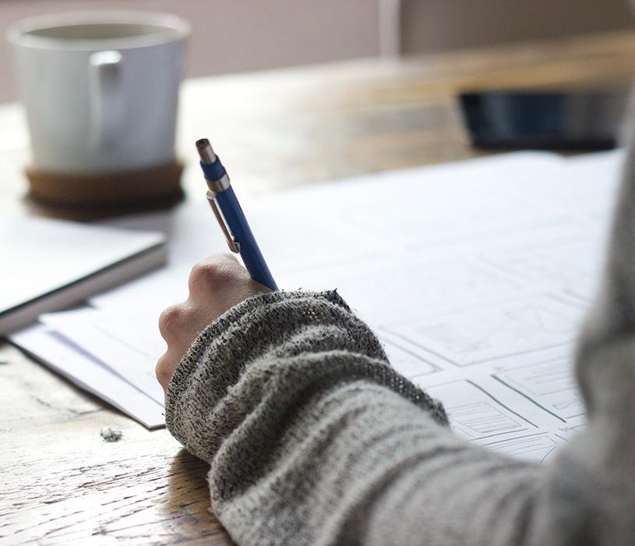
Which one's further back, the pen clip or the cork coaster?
The cork coaster is further away.
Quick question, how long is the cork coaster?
It measures roughly 0.087 m.
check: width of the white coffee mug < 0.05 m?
No.
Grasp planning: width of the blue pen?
It measures about 0.011 m.
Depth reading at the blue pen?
It's about 0.589 m away.
